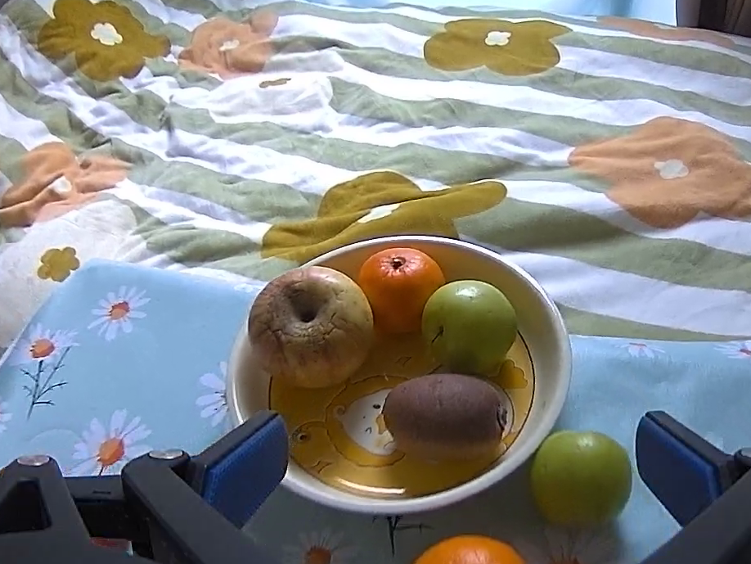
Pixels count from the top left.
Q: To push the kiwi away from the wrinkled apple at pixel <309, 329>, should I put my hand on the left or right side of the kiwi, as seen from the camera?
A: Left
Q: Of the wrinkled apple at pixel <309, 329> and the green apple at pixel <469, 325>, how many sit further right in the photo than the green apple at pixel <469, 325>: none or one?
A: None
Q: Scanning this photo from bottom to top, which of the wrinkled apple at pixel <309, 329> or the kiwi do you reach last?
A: The wrinkled apple
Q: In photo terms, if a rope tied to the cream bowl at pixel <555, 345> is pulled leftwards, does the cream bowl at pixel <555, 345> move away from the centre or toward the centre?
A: Toward the centre
